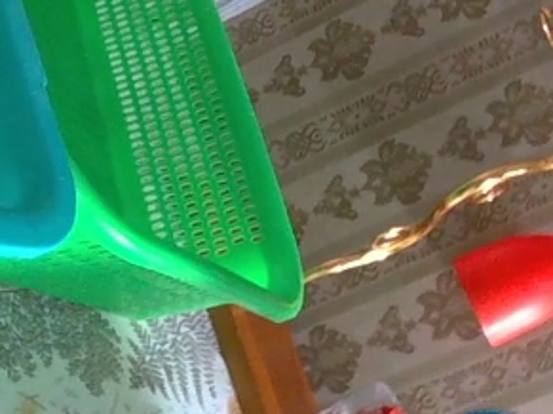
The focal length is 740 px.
Q: distance between the spot at (67, 52) and the spot at (29, 103)? Answer in cm. Digits only.
30.4

How far off is the spot at (527, 69) from whoever took this picture? Answer in cm. Digits only.
69.7

Is the spot at (460, 130) nearer the camera than the spot at (67, 52), or is it the reverse?
spot at (67, 52)

Any idea how far the spot at (268, 312) is from the spot at (460, 130)? Answer in cm. Digits only.
38.8

Is the spot at (29, 103) more in the foreground than the spot at (61, 266)? Reply YES or NO.
YES

the depth at the spot at (63, 337)? Answer in cm. Digits only.
38.1

